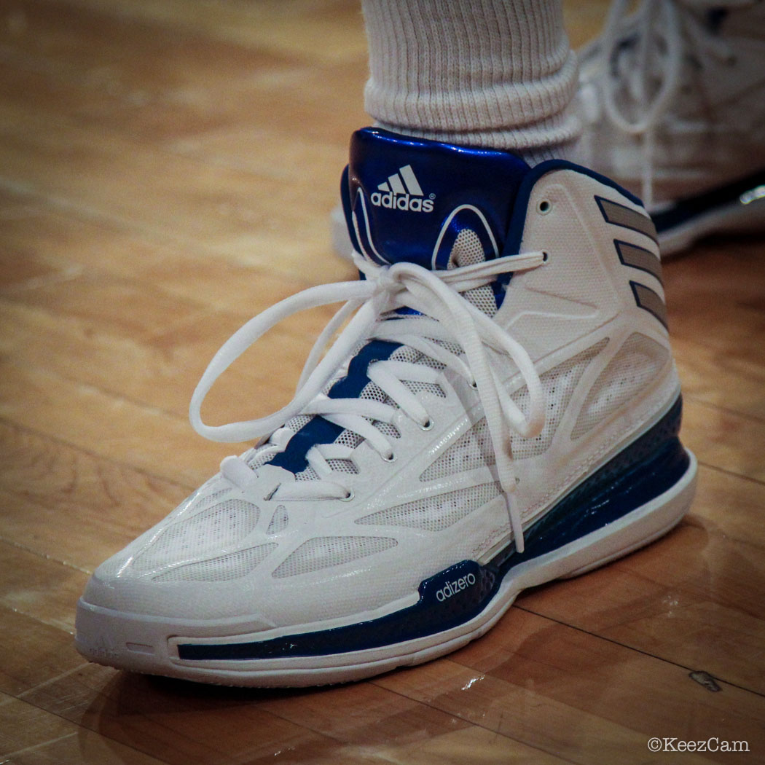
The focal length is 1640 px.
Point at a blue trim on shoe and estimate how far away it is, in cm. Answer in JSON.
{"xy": [484, 581], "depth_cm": 71.7}
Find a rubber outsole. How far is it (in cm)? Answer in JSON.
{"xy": [351, 667], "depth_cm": 68.8}
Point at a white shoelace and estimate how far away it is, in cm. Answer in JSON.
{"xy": [387, 371], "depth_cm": 72.3}
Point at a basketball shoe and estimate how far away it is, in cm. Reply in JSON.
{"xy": [421, 436], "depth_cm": 71.2}
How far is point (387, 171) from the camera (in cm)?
70.9
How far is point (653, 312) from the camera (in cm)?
75.8
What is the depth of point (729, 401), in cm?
92.3
